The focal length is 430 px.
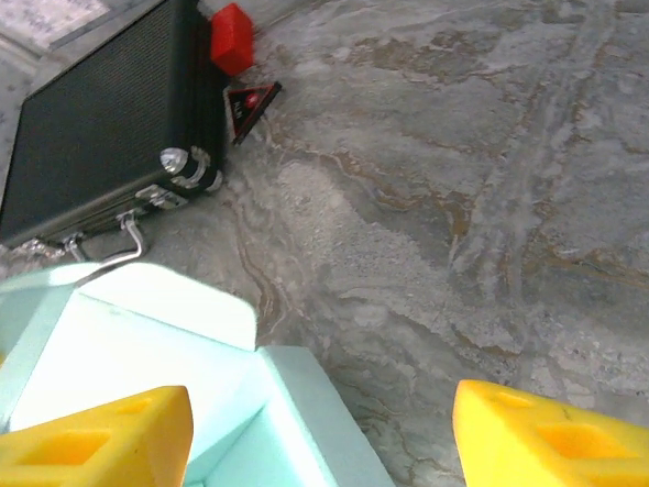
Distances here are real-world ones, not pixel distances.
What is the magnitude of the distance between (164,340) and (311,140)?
0.669 ft

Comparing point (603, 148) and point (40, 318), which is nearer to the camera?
point (40, 318)

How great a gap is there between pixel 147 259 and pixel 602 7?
418 mm

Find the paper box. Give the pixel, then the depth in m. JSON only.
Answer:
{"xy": [131, 352], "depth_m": 0.224}

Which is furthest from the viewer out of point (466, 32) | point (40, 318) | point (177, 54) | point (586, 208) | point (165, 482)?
point (177, 54)

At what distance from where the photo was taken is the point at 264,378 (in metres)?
0.25

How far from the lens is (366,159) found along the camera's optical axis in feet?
1.06

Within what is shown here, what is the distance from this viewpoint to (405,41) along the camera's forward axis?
33.6 cm

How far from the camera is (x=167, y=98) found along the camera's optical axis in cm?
36.6

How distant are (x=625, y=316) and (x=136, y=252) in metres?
0.40

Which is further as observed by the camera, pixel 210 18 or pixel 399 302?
pixel 210 18

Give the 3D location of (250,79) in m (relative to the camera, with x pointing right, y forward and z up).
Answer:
(-0.073, 0.420, 0.162)

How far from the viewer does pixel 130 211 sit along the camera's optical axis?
408 millimetres

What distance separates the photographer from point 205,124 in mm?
384

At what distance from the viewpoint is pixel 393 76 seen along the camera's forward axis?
333 millimetres

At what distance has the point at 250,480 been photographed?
27.6 centimetres

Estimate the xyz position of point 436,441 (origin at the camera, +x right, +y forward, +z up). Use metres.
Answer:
(0.064, 0.247, -0.114)

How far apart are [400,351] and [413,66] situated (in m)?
0.21
